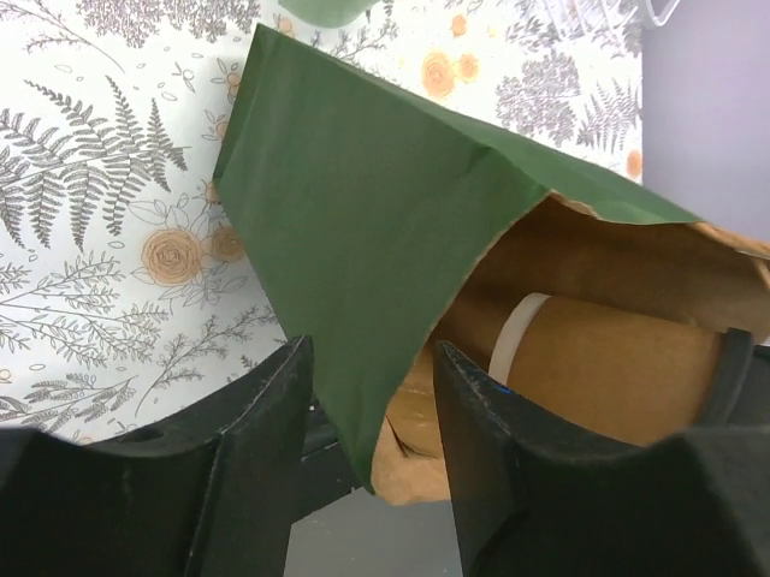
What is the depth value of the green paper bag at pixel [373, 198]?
The depth is 169 millimetres.

